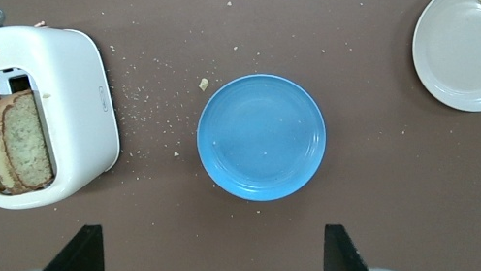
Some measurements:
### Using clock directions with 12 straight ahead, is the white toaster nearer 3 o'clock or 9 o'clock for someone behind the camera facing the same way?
9 o'clock

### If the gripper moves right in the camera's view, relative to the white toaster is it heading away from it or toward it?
away from it

